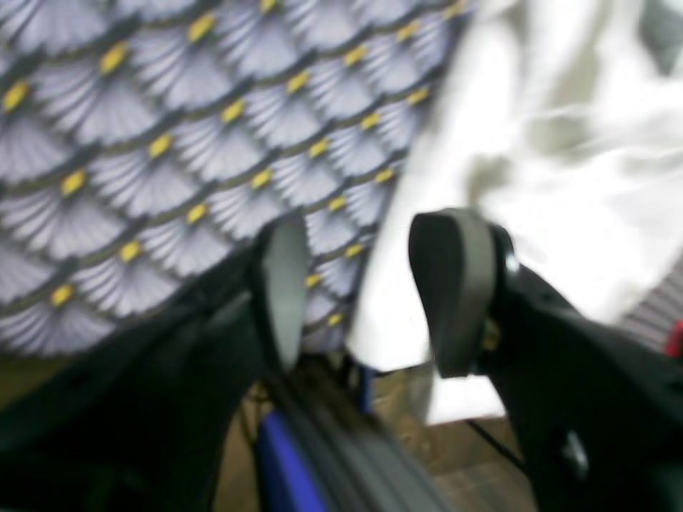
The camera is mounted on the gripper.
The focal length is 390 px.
Depth comparison between the point at column 239, row 215 and the point at column 352, row 237: which is farther? the point at column 352, row 237
In this picture, how far from the camera is the point at column 245, row 185? 15.4 centimetres
How far is the point at column 87, row 231 away from the point at column 340, row 53? 11.1 centimetres
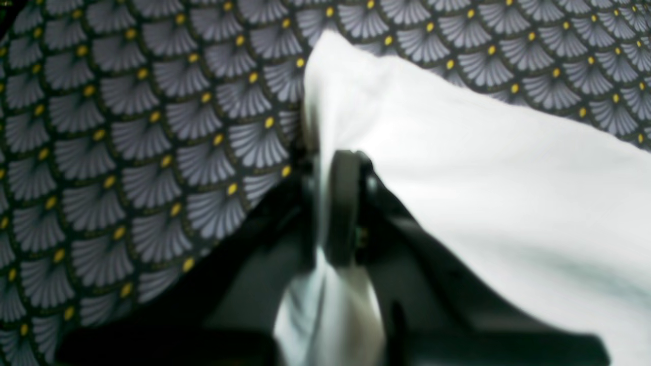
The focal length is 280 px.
Depth comparison between the point at column 424, row 306 and the point at column 77, row 181: which is farther? the point at column 77, row 181
In this picture, how far from the camera is the point at column 357, row 295? 11.2 centimetres
How far is the point at column 621, row 253 away from the point at column 199, row 225? 20.4 centimetres
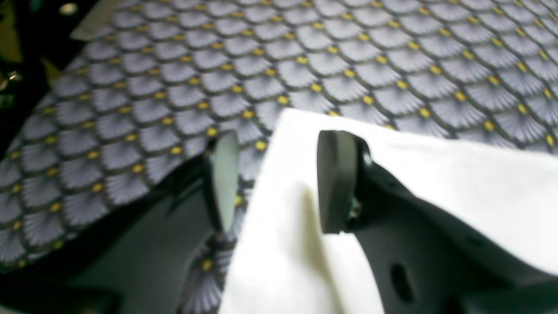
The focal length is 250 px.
Depth comparison between the point at column 101, row 114 and the point at column 431, row 238: which is farther? the point at column 101, row 114
In this picture, how far from the camera is the point at column 251, row 93? 19.4 centimetres
How far is the point at column 101, row 114 away from the point at column 251, row 93? 12.7 centimetres
